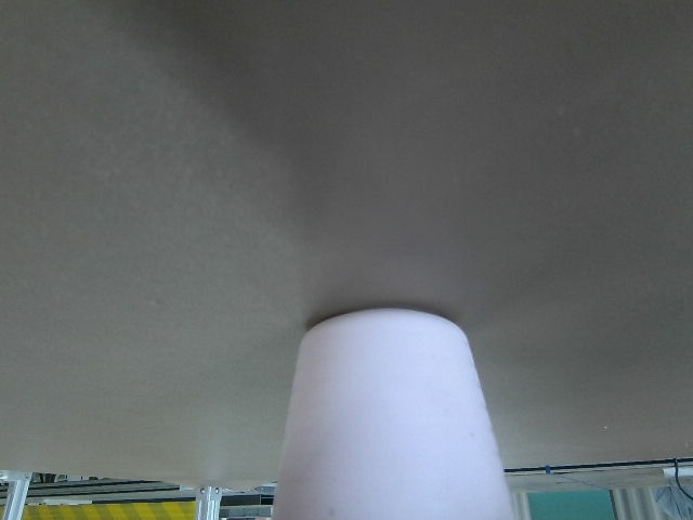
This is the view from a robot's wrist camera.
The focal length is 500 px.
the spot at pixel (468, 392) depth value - 15cm
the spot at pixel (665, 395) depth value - 28cm
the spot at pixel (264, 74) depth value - 8cm
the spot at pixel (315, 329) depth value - 16cm
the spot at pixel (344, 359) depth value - 15cm
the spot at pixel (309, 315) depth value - 16cm
